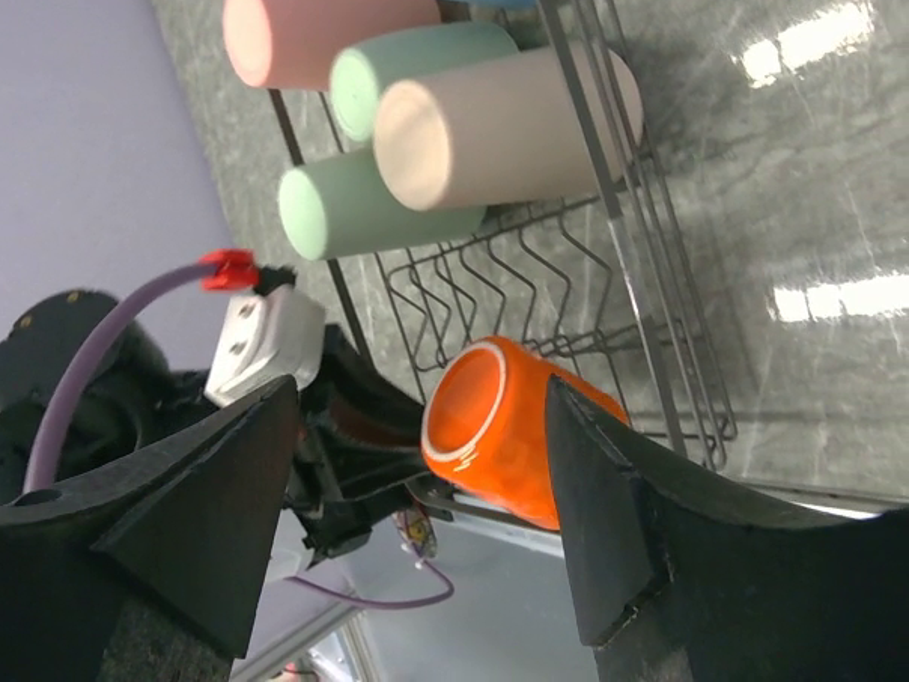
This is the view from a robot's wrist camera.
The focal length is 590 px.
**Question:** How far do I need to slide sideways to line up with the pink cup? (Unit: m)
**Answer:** left by 0.086

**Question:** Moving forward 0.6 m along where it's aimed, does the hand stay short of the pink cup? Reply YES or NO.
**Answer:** NO

